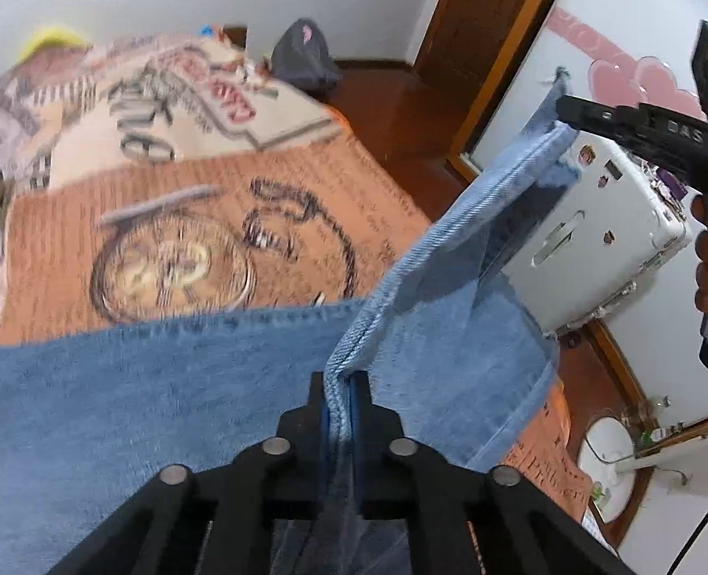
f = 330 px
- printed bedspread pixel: (189, 210)
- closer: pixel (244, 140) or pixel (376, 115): Pixel (244, 140)
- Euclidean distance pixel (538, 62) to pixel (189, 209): 121.0 centimetres
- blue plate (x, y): No blue plate in view
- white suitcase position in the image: (605, 231)
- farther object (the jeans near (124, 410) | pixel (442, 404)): Pixel (442, 404)
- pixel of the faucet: No faucet in view
